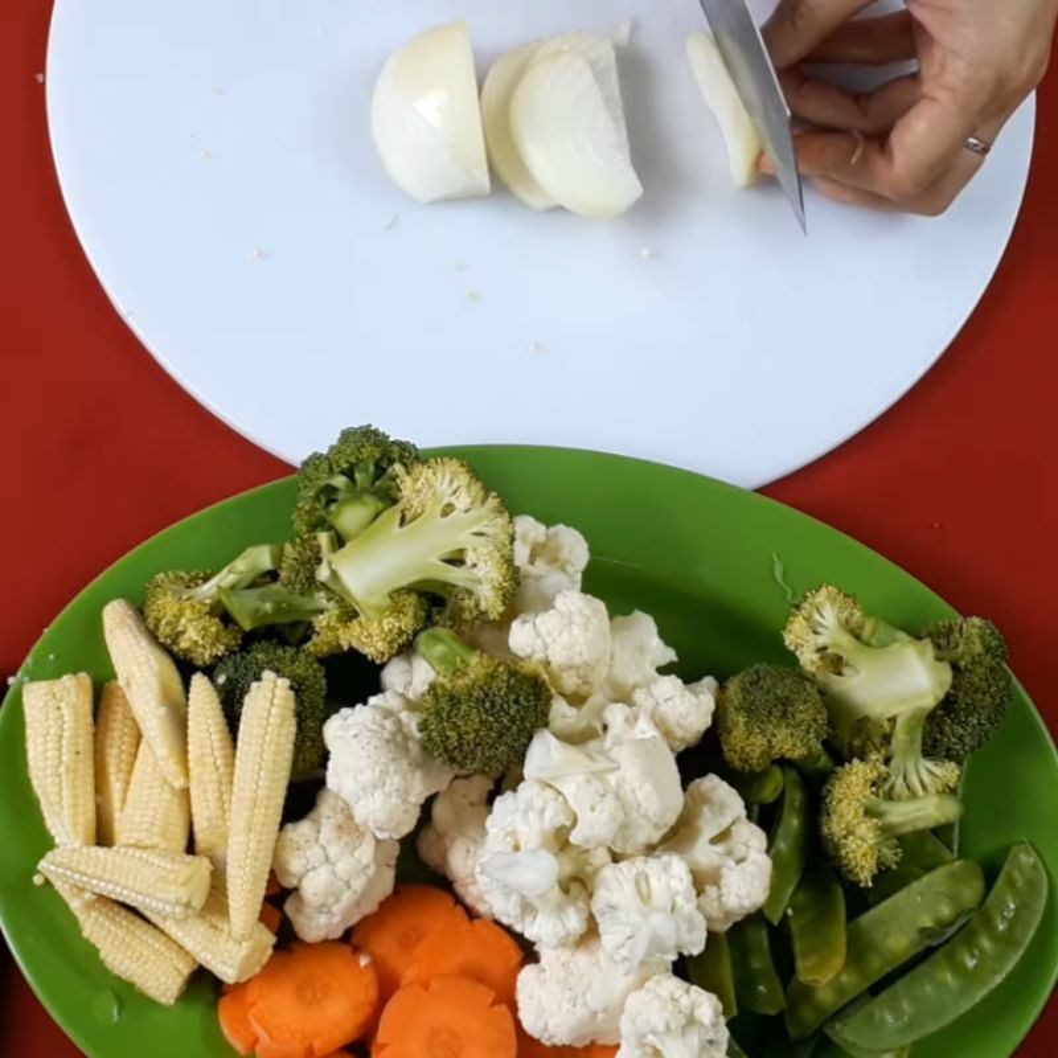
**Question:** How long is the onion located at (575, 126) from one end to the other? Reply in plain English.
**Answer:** The object referred to as the onion located at (575, 126) is roughly 6.5 centimetres long.

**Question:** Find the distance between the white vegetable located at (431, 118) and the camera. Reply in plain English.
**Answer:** Seen from the camera, the white vegetable located at (431, 118) lies at a depth of 74.1 centimetres.

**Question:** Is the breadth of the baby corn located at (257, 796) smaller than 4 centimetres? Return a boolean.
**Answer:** True

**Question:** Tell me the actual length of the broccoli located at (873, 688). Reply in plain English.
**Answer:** Taking its longest dimension, the broccoli located at (873, 688) measures about 8.1 centimetres.

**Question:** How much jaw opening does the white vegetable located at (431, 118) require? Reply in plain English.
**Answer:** Width-wise, the white vegetable located at (431, 118) comes in at 3.9 centimetres.

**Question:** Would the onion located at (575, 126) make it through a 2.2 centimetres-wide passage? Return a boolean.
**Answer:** False

